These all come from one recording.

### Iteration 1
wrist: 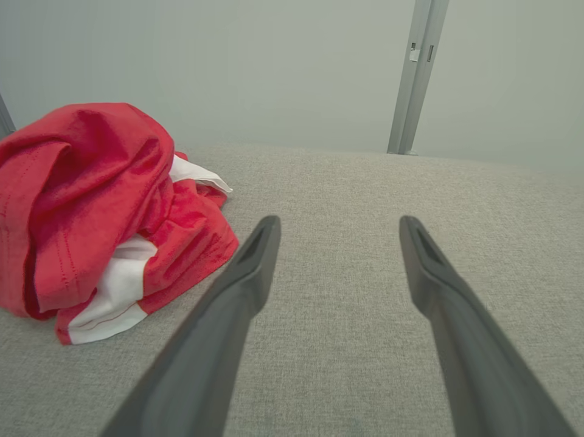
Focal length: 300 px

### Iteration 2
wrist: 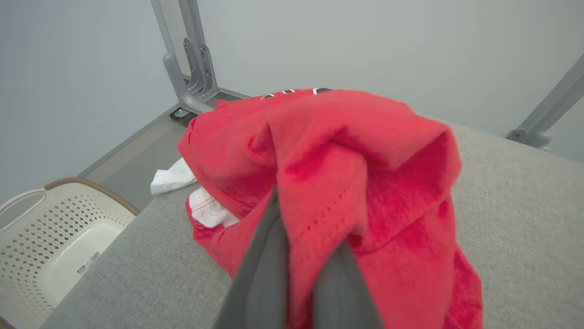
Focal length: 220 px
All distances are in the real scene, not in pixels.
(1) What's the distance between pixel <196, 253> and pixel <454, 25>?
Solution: around 60.3 centimetres
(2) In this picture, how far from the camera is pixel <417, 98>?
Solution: around 57.3 centimetres
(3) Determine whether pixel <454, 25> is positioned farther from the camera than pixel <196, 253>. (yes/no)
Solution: yes
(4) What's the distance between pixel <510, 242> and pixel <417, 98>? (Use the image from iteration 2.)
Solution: around 46.0 centimetres
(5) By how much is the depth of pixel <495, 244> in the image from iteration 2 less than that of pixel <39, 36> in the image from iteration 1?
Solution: 47.7 centimetres
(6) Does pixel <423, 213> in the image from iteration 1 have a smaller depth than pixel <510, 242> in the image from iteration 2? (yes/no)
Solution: no
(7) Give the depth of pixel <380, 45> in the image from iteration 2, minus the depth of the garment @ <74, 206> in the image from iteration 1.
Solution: 32.7 centimetres
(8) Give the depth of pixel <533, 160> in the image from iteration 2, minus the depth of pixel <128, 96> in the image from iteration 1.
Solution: -45.4 centimetres
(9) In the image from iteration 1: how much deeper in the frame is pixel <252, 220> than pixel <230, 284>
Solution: around 21.6 centimetres
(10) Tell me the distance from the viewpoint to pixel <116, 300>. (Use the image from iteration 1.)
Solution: around 19.4 centimetres
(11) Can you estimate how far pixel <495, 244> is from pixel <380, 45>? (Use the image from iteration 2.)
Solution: around 47.9 centimetres
